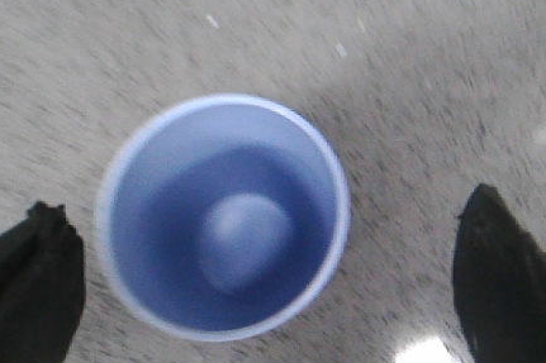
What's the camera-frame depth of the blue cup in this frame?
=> 0.298 m
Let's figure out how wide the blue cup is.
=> 0.080 m
